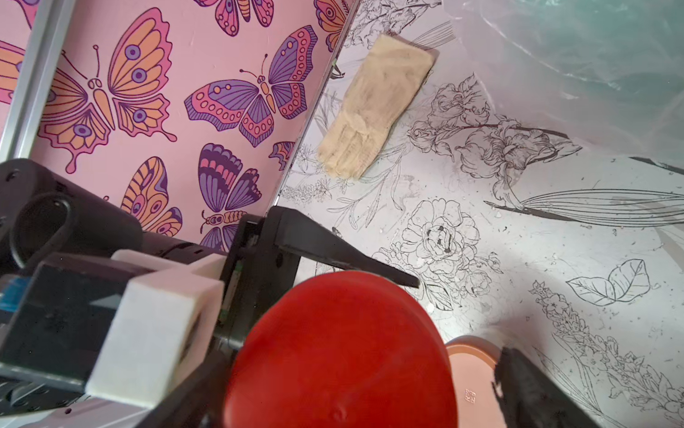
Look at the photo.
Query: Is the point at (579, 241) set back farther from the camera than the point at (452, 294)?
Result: no
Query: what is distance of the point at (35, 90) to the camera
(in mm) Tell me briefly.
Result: The camera is 430 mm from the point at (35, 90).
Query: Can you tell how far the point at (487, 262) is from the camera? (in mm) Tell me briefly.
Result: It's about 367 mm away.
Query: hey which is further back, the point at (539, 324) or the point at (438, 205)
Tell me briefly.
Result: The point at (438, 205), I'd say.
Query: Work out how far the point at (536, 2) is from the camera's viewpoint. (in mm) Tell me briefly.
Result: Approximately 121 mm.
